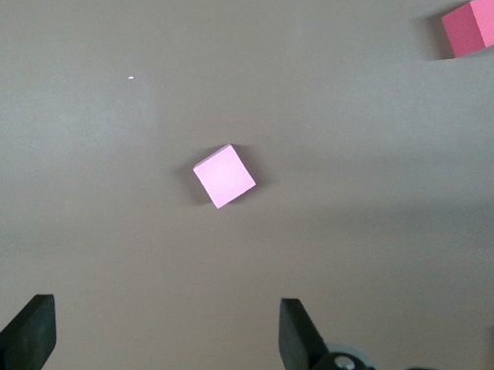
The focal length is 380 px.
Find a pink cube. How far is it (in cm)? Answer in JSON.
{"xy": [222, 174], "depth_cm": 49.9}
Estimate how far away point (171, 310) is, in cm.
58.6
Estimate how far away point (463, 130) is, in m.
0.53
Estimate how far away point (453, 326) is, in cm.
55.8
